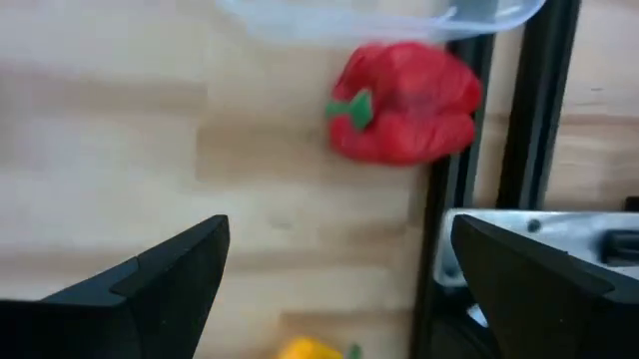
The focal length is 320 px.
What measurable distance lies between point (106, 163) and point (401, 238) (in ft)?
0.65

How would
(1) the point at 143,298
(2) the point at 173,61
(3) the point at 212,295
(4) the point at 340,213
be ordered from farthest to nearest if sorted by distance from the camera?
1. (4) the point at 340,213
2. (2) the point at 173,61
3. (3) the point at 212,295
4. (1) the point at 143,298

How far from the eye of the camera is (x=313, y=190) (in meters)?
0.22

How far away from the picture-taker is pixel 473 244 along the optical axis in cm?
9.4

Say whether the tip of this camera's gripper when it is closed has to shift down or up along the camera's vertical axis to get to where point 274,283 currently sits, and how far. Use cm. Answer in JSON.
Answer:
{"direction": "down", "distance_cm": 5.4}

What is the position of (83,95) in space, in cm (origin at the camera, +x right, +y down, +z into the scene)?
(-13.6, -4.9, 18.5)

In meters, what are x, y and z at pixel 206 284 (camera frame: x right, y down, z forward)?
(-0.030, 0.029, 0.088)

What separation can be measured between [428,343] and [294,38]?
221 mm

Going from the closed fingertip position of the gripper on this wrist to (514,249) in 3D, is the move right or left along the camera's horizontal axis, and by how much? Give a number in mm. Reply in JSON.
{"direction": "right", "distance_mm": 37}

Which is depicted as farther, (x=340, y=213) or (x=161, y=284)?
(x=340, y=213)

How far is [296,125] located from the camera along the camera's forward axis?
0.21 m

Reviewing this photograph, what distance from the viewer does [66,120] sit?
186mm

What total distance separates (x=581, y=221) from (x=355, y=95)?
0.18 metres

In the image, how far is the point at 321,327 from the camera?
0.23m

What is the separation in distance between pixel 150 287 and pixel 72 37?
186 millimetres

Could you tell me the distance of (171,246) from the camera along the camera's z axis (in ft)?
0.26

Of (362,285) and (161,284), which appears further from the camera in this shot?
(362,285)

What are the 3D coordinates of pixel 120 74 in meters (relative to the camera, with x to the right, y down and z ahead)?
(-0.115, -0.061, 0.186)

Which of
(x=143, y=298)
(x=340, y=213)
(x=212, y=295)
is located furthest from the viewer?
(x=340, y=213)

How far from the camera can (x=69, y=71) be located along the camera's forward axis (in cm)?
18.2

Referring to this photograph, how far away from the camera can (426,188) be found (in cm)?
22.7

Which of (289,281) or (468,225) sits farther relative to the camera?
(289,281)

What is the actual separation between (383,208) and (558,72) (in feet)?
0.47

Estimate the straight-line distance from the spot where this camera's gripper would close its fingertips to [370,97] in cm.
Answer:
9.0

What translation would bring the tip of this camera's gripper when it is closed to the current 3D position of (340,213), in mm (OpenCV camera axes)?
(5, 5, 112)

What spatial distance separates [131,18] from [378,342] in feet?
0.89

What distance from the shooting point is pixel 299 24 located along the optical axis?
194mm
